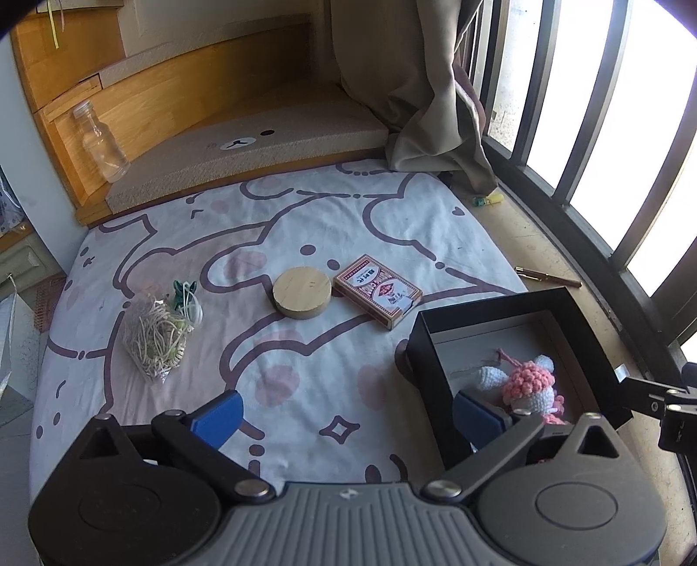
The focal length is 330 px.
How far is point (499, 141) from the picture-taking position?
1.787 ft

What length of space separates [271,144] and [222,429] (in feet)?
1.68

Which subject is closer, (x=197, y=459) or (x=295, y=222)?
(x=197, y=459)

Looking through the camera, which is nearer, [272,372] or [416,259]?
[272,372]

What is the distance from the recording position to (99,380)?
12.04 inches

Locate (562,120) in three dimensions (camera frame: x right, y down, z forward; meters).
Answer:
(0.346, -0.319, 0.366)

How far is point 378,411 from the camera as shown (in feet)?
0.97

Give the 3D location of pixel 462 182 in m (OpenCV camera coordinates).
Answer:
(0.231, -0.274, 0.587)

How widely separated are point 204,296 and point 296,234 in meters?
0.15

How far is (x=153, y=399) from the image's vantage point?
0.972 ft

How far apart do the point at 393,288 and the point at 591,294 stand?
15.18 inches

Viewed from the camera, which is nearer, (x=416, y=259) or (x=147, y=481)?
(x=147, y=481)

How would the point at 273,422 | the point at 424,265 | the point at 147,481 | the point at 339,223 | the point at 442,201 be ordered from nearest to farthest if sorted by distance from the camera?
the point at 147,481, the point at 273,422, the point at 424,265, the point at 339,223, the point at 442,201

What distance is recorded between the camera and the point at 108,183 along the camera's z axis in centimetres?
47.4

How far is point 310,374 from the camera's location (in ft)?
1.04

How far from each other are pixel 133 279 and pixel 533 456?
1.628 feet

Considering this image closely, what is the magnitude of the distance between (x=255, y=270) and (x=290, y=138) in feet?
0.92

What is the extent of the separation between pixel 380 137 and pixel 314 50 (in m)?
0.53

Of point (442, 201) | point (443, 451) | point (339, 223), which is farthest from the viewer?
point (442, 201)

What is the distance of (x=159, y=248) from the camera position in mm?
434

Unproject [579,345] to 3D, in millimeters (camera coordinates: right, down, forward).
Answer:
(259, 31, 296)

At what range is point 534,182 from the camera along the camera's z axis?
455 millimetres

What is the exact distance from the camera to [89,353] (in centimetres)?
32.7
